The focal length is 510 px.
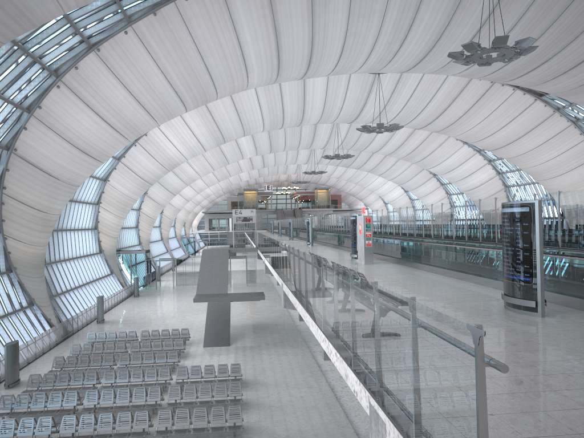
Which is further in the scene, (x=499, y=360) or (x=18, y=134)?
(x=18, y=134)

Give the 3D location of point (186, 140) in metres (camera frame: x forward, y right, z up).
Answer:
(45.88, -9.55, 7.17)

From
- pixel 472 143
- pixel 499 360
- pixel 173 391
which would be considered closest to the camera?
pixel 499 360

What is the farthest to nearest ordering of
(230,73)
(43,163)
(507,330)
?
(230,73), (43,163), (507,330)

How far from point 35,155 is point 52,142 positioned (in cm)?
110

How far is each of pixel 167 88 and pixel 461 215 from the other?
60.6 ft

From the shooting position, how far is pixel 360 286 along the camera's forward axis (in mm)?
4997

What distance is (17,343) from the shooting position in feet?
70.6

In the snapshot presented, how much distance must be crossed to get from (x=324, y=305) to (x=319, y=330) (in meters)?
0.78

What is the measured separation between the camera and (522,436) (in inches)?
147

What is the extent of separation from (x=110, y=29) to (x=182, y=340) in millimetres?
15401

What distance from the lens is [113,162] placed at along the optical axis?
141 ft

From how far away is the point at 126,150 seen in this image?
43.3 m

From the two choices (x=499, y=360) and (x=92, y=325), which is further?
(x=92, y=325)

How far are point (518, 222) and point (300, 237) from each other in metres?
39.8

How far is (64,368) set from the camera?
22.3m

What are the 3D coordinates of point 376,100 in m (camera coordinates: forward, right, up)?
(47.00, 7.87, 11.00)

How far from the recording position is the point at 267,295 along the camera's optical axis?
4608 centimetres

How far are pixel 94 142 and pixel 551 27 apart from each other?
1060 inches

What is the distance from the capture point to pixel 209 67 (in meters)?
28.2

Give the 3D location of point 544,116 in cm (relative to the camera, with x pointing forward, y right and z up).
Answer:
(4679, 2335, 952)

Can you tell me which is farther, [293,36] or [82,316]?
[82,316]

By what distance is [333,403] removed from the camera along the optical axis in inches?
723
